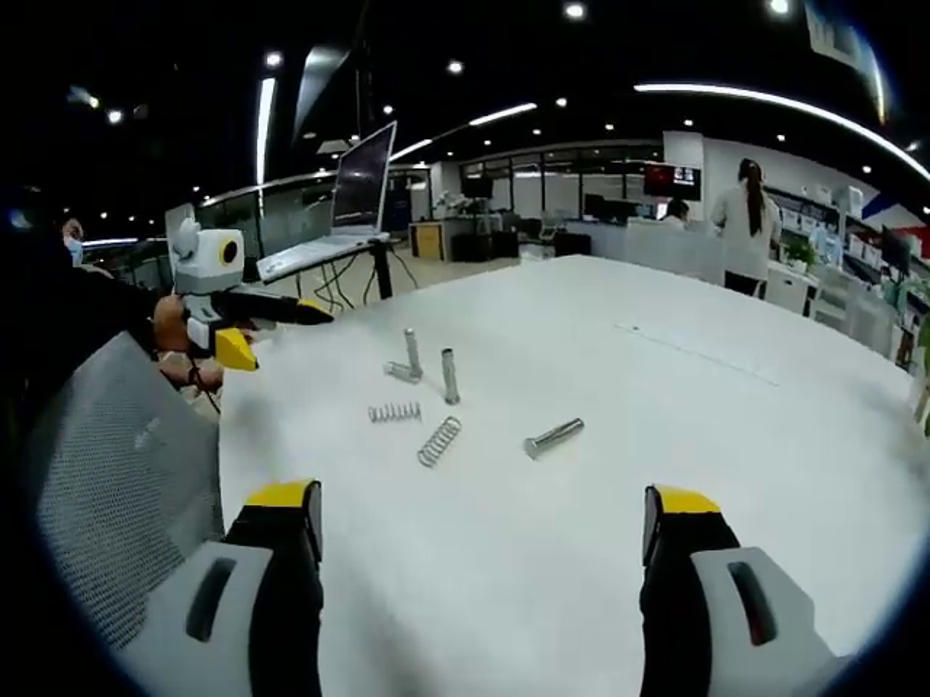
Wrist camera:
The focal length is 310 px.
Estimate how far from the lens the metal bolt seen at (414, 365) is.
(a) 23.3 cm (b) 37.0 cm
b
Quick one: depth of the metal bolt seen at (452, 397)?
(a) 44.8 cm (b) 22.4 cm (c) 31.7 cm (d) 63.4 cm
c
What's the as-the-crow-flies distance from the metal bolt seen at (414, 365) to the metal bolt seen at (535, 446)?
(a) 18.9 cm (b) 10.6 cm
a
